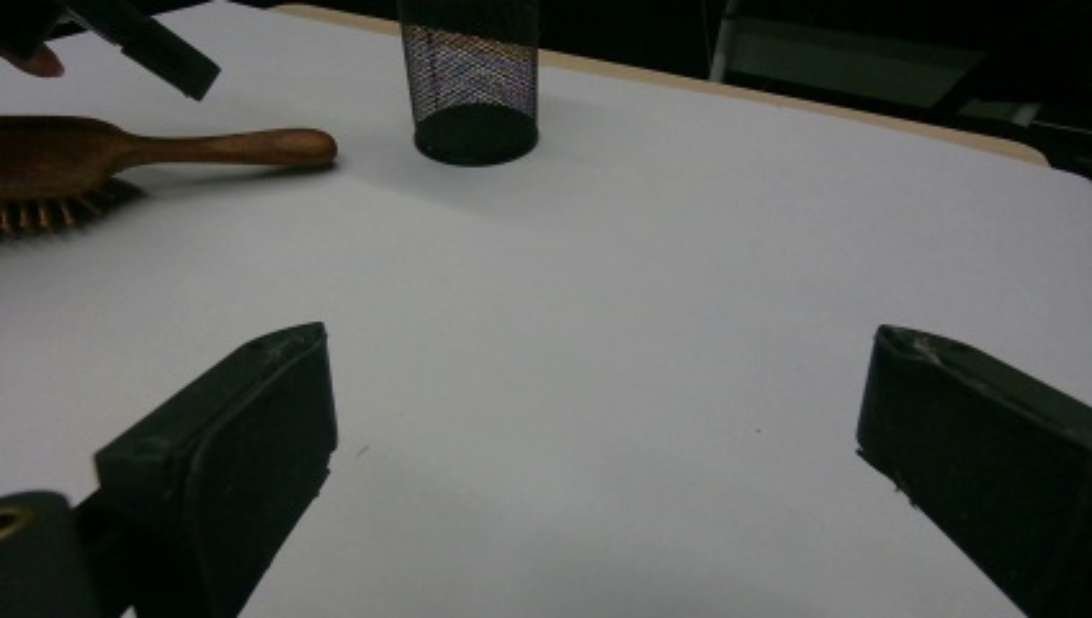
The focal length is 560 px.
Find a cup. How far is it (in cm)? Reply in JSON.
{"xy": [467, 37], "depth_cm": 29.8}
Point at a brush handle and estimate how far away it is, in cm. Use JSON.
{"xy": [282, 148], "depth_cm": 32.1}
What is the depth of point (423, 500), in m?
0.18
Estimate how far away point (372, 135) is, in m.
0.38
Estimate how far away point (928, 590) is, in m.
0.17
